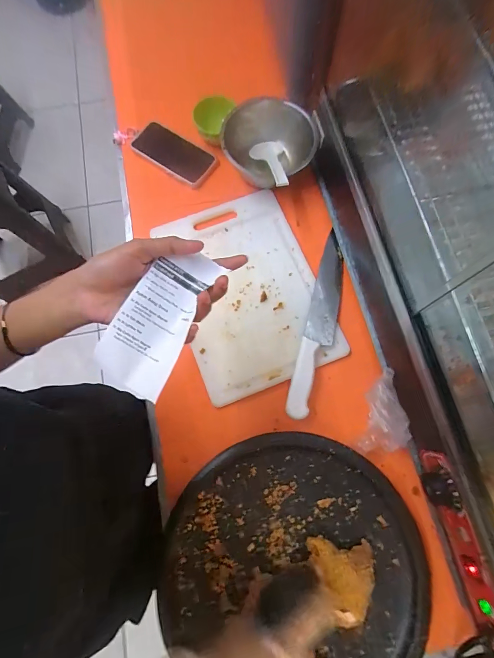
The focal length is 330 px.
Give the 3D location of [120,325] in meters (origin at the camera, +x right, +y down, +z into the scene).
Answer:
(-0.115, -0.003, 0.303)

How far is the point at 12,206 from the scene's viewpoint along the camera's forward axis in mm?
1057

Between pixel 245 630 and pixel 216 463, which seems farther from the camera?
pixel 216 463

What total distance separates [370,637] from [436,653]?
0.119m

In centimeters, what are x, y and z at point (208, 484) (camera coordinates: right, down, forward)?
(-5.3, 21.5, 46.1)

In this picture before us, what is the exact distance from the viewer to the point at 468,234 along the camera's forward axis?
47.4 centimetres

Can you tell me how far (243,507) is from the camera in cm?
46.3

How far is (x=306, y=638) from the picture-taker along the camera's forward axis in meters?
0.333

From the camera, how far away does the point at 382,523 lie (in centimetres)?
45.6

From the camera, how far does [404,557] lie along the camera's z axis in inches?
17.34

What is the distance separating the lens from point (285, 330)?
56.2cm

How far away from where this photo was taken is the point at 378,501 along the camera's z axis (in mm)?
461

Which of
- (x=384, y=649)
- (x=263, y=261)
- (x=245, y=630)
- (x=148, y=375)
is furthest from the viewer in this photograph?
(x=263, y=261)

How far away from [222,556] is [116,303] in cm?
36.7

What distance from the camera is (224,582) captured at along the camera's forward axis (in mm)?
437

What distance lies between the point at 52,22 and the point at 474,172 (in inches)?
77.87

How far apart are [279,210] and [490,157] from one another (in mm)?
335

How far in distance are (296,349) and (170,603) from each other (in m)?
0.383

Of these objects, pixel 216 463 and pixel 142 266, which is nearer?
pixel 142 266

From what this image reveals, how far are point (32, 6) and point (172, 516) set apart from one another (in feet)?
6.909

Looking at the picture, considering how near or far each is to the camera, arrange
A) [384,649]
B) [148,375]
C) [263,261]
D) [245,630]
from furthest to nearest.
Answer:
[263,261]
[384,649]
[245,630]
[148,375]

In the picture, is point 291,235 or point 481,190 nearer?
point 481,190

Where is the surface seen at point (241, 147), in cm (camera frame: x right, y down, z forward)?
(-1.0, -36.0, 66.1)
